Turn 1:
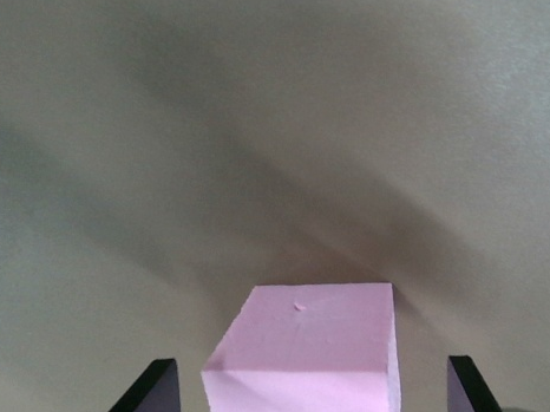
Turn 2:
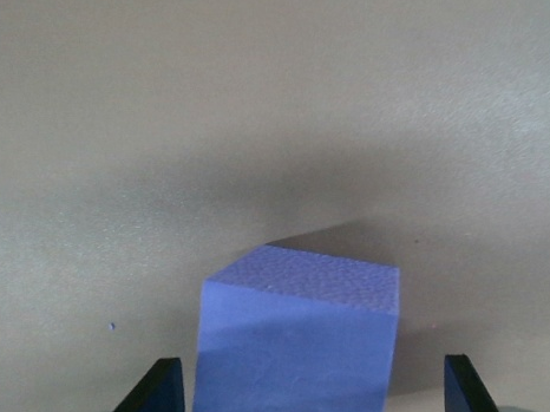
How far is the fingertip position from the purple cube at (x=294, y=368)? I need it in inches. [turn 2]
0.9

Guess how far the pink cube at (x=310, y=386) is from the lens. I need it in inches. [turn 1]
5.6

